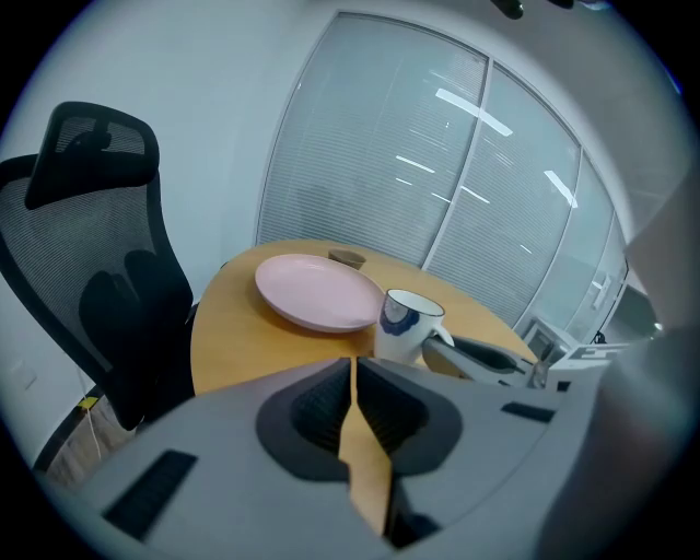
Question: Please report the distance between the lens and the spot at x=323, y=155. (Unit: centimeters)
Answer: Close to 76.6 cm.

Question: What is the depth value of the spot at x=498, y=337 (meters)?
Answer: I'd estimate 0.380 m.

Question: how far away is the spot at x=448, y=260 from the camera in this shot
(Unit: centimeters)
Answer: 91.1 cm, roughly.

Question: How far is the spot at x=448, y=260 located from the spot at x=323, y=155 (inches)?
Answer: I get 37.2 in.

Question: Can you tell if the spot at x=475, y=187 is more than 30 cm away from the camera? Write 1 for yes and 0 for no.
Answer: 1

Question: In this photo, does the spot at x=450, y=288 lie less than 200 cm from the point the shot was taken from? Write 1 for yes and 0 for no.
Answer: 1

